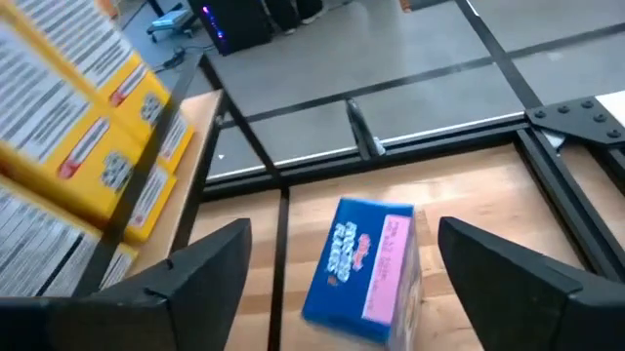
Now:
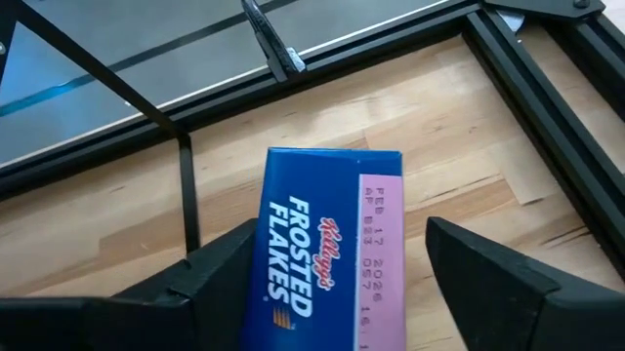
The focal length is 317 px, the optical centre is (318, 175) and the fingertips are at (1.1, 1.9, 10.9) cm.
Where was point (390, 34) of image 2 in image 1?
[454, 137]
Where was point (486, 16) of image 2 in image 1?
[533, 133]
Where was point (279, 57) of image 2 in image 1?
[367, 142]
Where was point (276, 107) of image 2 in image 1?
[358, 178]
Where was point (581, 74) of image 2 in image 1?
[615, 188]
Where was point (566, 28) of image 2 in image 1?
[602, 150]
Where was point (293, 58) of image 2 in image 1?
[377, 144]
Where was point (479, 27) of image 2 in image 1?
[525, 141]
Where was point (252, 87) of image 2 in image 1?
[343, 161]
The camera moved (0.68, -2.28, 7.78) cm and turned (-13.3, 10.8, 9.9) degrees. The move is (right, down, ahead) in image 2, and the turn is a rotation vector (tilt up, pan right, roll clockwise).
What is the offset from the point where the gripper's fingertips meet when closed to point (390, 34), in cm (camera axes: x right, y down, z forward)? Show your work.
In image 1: (454, 137)
Lens distortion: small, but the point shifts too little to triangulate reliably
Depth by eye ≈ 25.6 cm
Right of the camera = (x − centre x) × depth / focal length = (390 − 318) × 25.6 / 317 = 5.8 cm
Down from the camera = (y − centre y) × depth / focal length = (34 − 175) × 25.6 / 317 = -11.4 cm
Offset = (right, down, depth) − fingertips = (5.8, -11.4, 25.6) − (1.1, 1.9, 10.9) = (4.7, -13.3, 14.7) cm
Would closing now pinch that exact spot? no
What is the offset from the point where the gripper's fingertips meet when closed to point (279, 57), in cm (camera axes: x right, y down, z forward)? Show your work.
In image 1: (367, 142)
Lens distortion: small
With the camera's turn undone = (367, 142) rotated by (13.3, -10.8, -9.9) degrees = (295, 62)
Shift in x = 295 − 279 = 16 px
Pixels from centre = 295 − 318 = -23 px
Depth = (focal length × move right − pixels from centre × move ahead) / shift = (317 × 0.68 − (-23) × 7.78) / 16 = (215.56 − (-178.94)) / 16 = 394.5 / 16 = 24.7 cm
Right of the camera = (x − centre x) × depth / focal length = (279 − 318) × 24.7 / 317 = -3.0 cm
Down from the camera = (y − centre y) × depth / focal length = (57 − 175) × 24.7 / 317 = -9.2 cm
Offset = (right, down, depth) − fingertips = (-3.0, -9.2, 24.7) − (1.1, 1.9, 10.9) = (-4.1, -11.1, 13.8) cm
Would closing now pinch that exact spot? no
